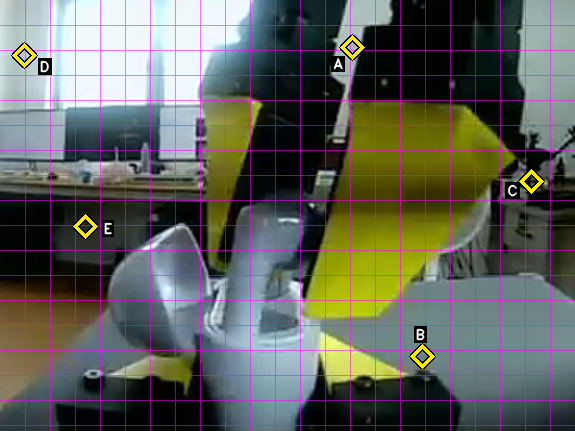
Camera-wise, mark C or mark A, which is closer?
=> mark C
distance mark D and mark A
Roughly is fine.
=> 2.4 metres
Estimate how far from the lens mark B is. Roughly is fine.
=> 0.5 metres
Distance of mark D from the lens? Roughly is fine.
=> 2.7 metres
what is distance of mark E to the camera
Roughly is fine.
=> 2.9 metres
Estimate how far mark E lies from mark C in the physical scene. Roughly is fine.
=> 2.8 metres
